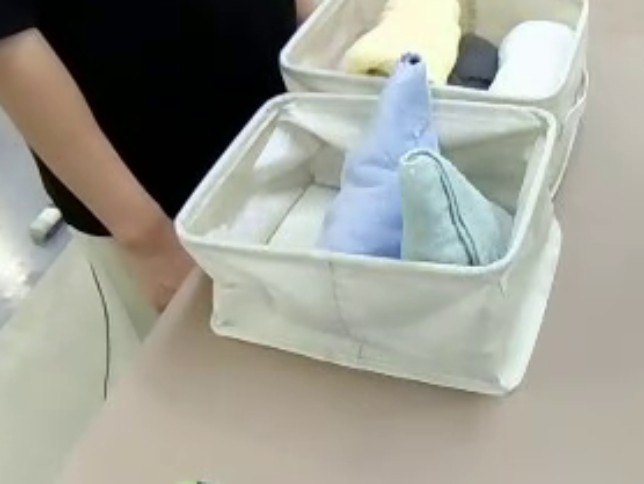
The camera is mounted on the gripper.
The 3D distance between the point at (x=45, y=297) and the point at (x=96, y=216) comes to 135.4 cm.
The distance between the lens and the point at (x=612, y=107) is 91.6 cm.
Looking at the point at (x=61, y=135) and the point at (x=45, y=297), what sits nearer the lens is the point at (x=61, y=135).
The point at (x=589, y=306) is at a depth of 70.7 cm.
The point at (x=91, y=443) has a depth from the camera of 67.2 cm.
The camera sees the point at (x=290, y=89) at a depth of 82.0 cm.
